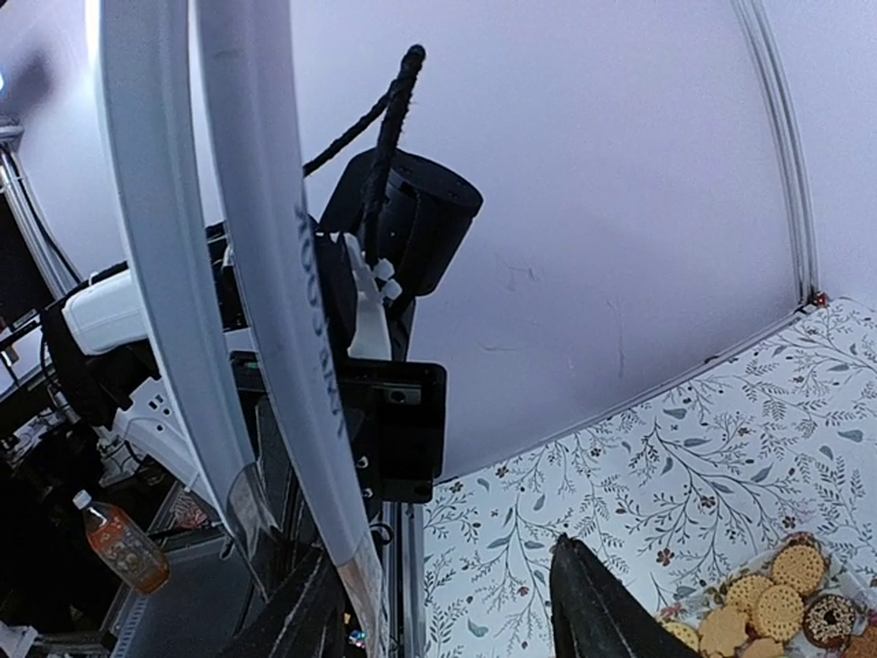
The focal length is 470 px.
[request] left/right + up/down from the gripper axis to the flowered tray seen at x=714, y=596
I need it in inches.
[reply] Move 9.1 in to the right and 9.8 in down.
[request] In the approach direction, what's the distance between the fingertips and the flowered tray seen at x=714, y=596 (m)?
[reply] About 0.113 m along the axis.
